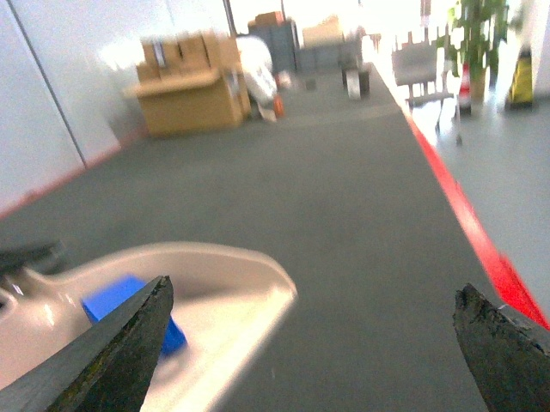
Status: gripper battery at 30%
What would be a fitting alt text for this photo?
A gripper's view of a long dark surface with a tan container in the foreground and blurry boxes in the background.
how far is the tray at pixel (x=214, y=266) from point (x=278, y=294) in real life
I need it in centimetres. Round it. Reply in plain English.
Approximately 6 cm.
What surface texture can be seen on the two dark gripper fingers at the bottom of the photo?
They have fine ridges or lines running along them.
For this image, determine the depth of point (x=436, y=221). I need it in centimetres. Round it. Reply in plain English.
I'd say 63 cm.
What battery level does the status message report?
30%
Could you check which is nearer to the camera, point (x=186, y=265) or point (x=430, y=267)? Reply in plain English.
Point (x=186, y=265), it seems.
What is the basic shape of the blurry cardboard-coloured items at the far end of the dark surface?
Boxy, with straight sides
